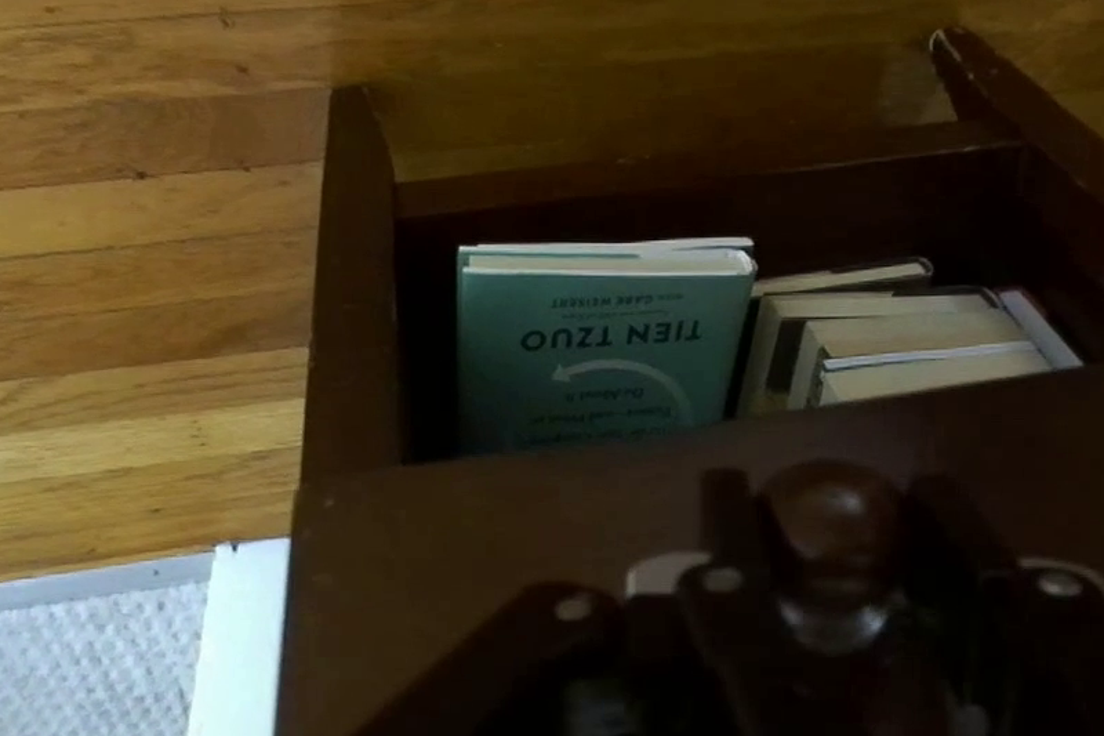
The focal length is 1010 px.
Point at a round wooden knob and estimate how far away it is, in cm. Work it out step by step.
Location: (831, 504)
Opposite edges: (830, 460), (830, 612)
Span in the image = 612 - 460 = 152 px
Physical span ≈ 2.5 cm
Depth = focal length * physical span / span in the image = 1010 * 2.5 / 152 = 16.6 cm
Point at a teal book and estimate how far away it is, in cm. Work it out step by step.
Location: (599, 325)
Opposite edges: (457, 350), (737, 342)
Span in the image = sqrt((737 - 457)^2 + (350 - 342)^2) = 280 px
Physical span ≈ 16.0 cm
Depth = focal length * physical span / span in the image = 1010 * 16.0 / 280 = 57.7 cm
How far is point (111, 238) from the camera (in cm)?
72.7
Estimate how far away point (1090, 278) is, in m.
0.57
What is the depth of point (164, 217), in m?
0.72
